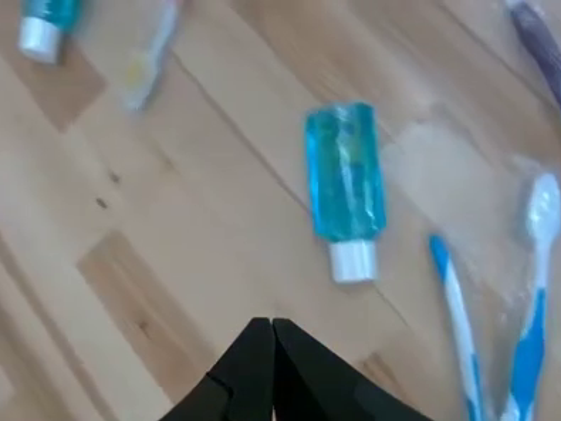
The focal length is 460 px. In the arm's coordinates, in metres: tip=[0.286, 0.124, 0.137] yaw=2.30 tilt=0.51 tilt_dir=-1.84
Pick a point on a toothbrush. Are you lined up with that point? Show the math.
Toothbrush: pixel (544, 208)
Going straight down, the gripper lands at: (326, 308)
Gap right in the image ≈ 0.101 m
Gap up in the image ≈ 0.049 m
Image right, in the arm's axes = (cos(yaw), sin(yaw)) = (cos(2.30), sin(2.30)) = (-0.666, 0.746)
Image up, in the arm's axes = (-sin(yaw), cos(yaw)) = (-0.746, -0.666)
Move = gap right × image right + gap up × image up = 0.101 × (-0.666, 0.746) + 0.049 × (-0.746, -0.666) = (-0.104, 0.043) m
Target = tip + move = (0.286, 0.124) + (-0.104, 0.043) = (0.182, 0.167) m
Length of the move = √((-0.104)² + 0.043²) = 0.113 m
Lined up (within 0.02 m)? 0.113 ≥ 0.02, so no
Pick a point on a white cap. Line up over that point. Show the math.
White cap: pixel (355, 260)
Going straight down, the gripper lands at: (326, 308)
Gap right in the image ≈ 0.016 m
Gap up in the image ≈ 0.025 m
Image right, in the arm's axes = (cos(yaw), sin(yaw)) = (cos(2.30), sin(2.30)) = (-0.666, 0.746)
Image up, in the arm's axes = (-sin(yaw), cos(yaw)) = (-0.746, -0.666)
Move = gap right × image right + gap up × image up = 0.016 × (-0.666, 0.746) + 0.025 × (-0.746, -0.666) = (-0.029, -0.005) m
Target = tip + move = (0.286, 0.124) + (-0.029, -0.005) = (0.257, 0.119) m
Length of the move = √((-0.029)² + (-0.005)²) = 0.029 m
Lined up before the move (within 0.02 m)? 0.029 ≥ 0.02, so no
